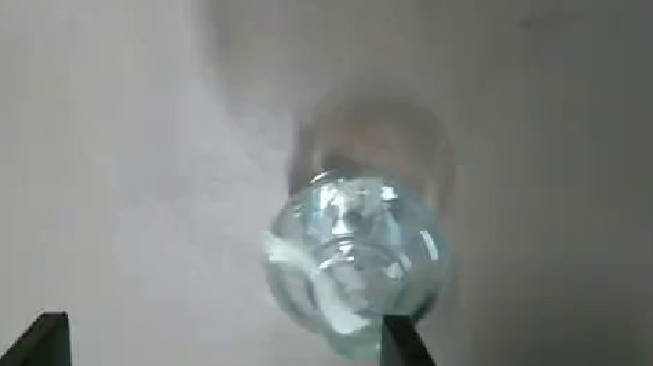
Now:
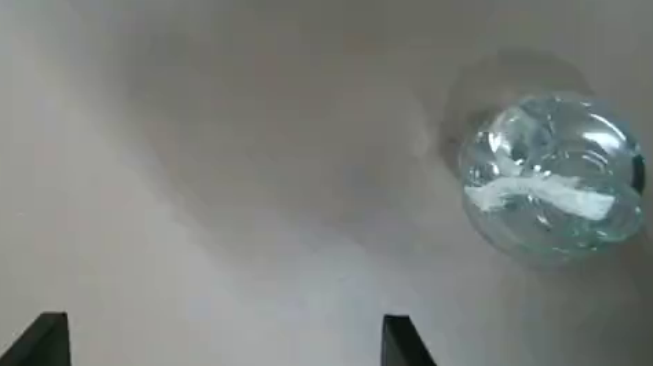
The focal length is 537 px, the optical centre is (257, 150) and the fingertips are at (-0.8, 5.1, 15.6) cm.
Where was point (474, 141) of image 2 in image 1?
[314, 184]
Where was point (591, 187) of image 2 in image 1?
[358, 302]
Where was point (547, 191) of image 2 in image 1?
[316, 285]
